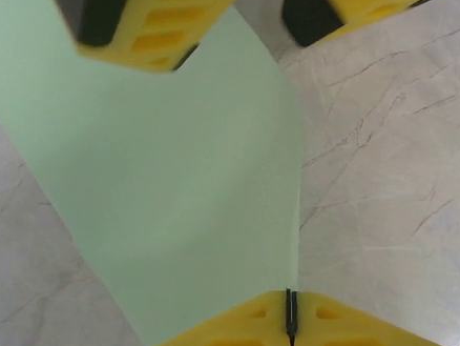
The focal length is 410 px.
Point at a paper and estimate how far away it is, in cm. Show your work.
Location: (167, 174)
Endpoints: (44, 189), (264, 48)
Span in pixels = √((264 - 44)² + (189 - 48)²) = 261 px
Real span ≈ 10.0 cm
Distance from the camera = focal length · real span / span in pixels = 410 · 10.0 / 261 = 15.7 cm
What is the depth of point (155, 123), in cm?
15.7
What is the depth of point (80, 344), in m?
0.145
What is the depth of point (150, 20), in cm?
7.1
